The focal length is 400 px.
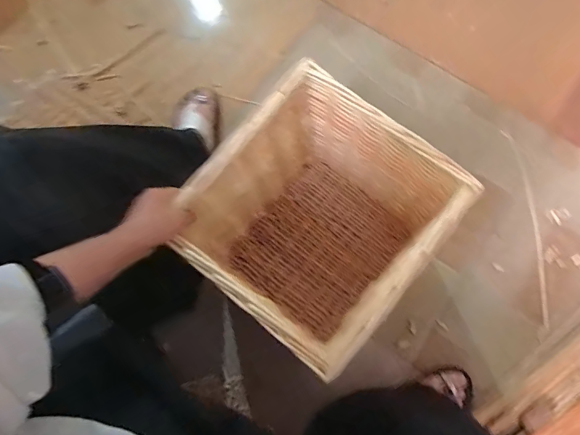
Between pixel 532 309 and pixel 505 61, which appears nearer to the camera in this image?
pixel 532 309

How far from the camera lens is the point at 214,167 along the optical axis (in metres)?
0.542

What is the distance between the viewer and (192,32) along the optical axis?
94.5cm

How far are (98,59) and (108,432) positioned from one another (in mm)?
828

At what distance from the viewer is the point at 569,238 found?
77.6 cm

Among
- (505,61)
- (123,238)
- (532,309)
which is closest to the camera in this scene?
(123,238)

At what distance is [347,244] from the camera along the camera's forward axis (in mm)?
808

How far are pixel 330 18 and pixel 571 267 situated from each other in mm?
736

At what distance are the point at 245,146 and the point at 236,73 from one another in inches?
18.01

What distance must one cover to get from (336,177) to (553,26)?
2.193 ft

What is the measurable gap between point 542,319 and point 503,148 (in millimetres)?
339

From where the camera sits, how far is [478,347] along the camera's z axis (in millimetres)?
724

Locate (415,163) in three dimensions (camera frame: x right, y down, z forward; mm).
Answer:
(185, -79, 580)

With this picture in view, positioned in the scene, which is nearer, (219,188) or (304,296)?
(219,188)

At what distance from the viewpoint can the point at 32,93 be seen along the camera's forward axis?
884mm

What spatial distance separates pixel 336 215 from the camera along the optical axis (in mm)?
821

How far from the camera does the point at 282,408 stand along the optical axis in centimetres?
76.0

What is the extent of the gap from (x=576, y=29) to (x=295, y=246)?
0.851 meters

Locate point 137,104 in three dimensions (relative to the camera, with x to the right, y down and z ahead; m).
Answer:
(-0.346, -0.258, 0.950)

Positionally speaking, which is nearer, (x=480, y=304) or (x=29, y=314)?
(x=29, y=314)

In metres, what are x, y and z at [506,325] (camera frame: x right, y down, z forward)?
(0.405, 0.202, 0.723)

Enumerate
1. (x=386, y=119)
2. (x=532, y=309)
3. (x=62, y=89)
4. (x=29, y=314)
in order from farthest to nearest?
(x=62, y=89) → (x=532, y=309) → (x=386, y=119) → (x=29, y=314)

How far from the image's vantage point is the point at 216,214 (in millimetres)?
618
